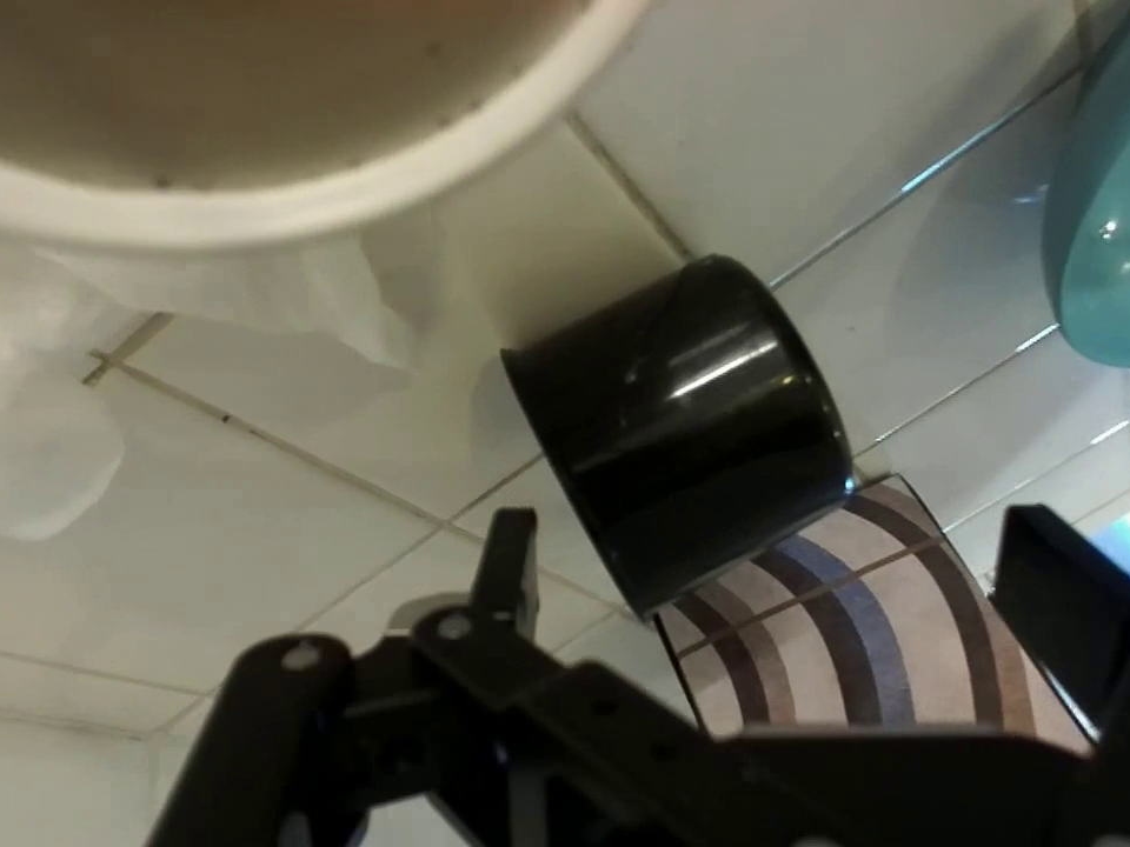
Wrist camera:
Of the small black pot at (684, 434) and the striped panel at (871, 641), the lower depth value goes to the small black pot.
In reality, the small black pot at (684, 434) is 5.9cm wide.
